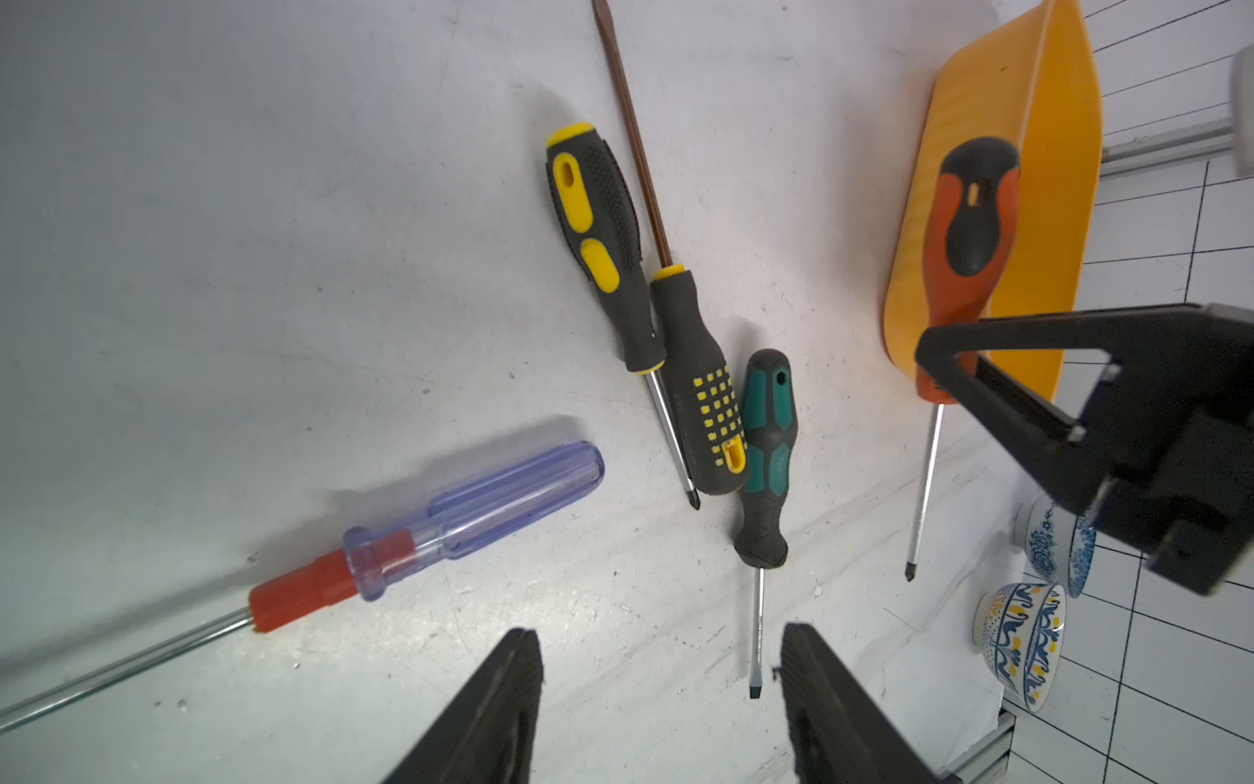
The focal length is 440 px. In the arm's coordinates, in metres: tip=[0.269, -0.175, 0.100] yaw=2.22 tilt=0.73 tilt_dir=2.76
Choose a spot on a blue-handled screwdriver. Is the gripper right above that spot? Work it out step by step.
Blue-handled screwdriver: at (475, 503)
Where the gripper would land: (520, 532)
Error right in the image ≈ -0.014 m
Error up in the image ≈ 0.012 m
Image right, in the arm's axes = (cos(yaw), sin(yaw)) = (cos(2.22), sin(2.22)) = (-0.605, 0.797)
Image up, in the arm's axes = (-sin(yaw), cos(yaw)) = (-0.797, -0.605)
Move = error right × image right + error up × image up = -0.014 × (-0.605, 0.797) + 0.012 × (-0.797, -0.605) = (-0.001, -0.018) m
New position = tip + move = (0.269, -0.175) + (-0.001, -0.018) = (0.268, -0.193) m
Length of the move = √((-0.001)² + (-0.018)²) = 0.018 m
Lined up (within 0.02 m)? 0.018 < 0.02, so yes
